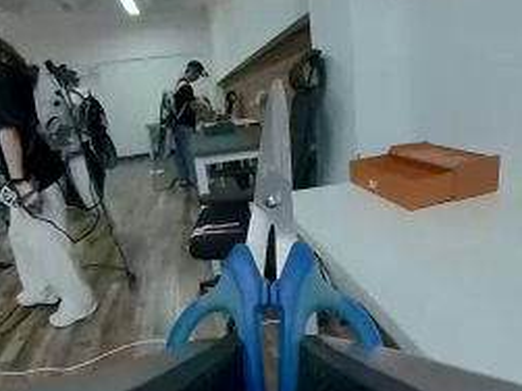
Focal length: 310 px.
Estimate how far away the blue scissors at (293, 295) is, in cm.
9.5
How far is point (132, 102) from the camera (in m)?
5.120
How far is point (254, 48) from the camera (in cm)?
280.6
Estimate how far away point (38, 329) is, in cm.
138.5
